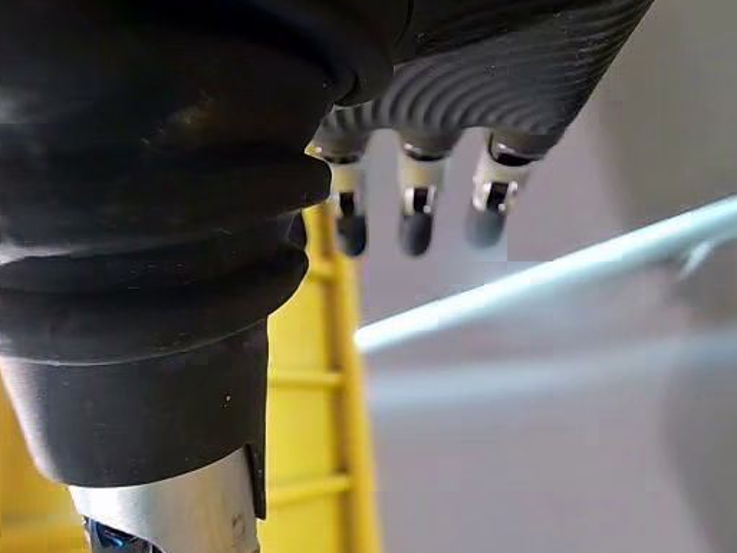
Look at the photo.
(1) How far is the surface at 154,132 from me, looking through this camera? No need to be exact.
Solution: approximately 2 inches
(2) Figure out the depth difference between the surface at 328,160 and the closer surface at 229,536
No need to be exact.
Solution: approximately 2 inches
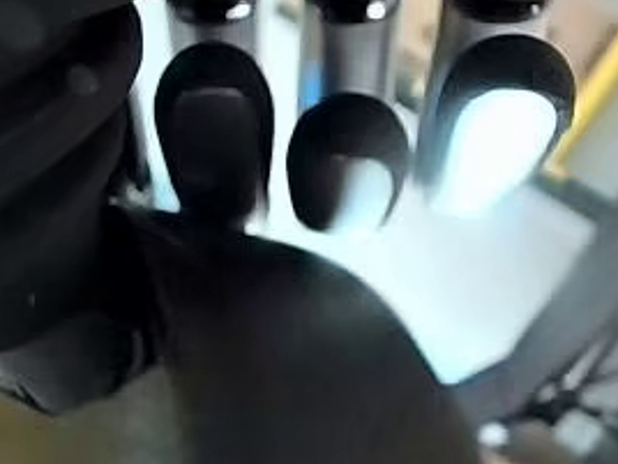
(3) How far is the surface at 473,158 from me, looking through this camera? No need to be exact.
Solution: approximately 5 inches
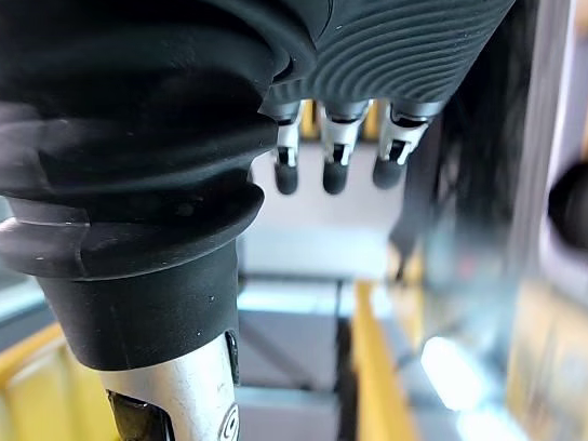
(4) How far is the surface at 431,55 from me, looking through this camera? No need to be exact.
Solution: approximately 3 inches
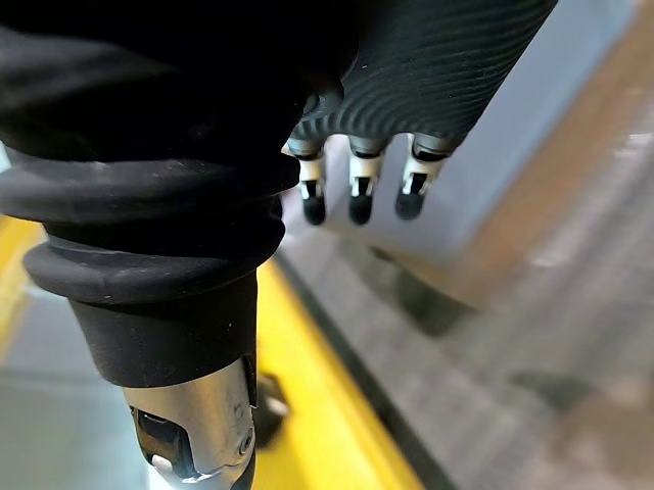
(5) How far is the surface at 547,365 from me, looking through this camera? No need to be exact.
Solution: approximately 19 inches
